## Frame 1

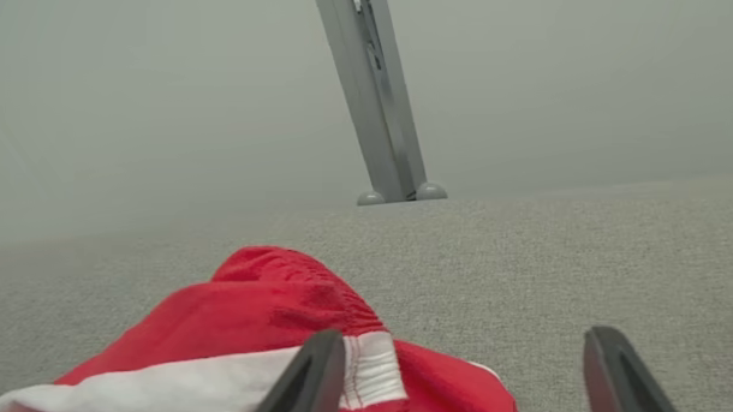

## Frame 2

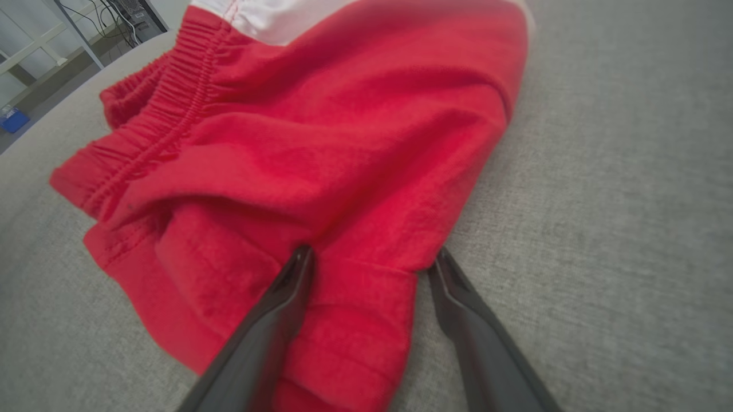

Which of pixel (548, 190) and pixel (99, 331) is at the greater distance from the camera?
pixel (99, 331)
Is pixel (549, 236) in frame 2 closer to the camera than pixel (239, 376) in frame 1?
yes
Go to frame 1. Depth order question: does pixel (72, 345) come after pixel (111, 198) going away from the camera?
no
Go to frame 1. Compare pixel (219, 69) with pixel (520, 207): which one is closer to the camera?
pixel (520, 207)
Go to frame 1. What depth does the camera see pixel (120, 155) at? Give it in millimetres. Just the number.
880
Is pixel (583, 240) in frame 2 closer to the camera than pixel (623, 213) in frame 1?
yes
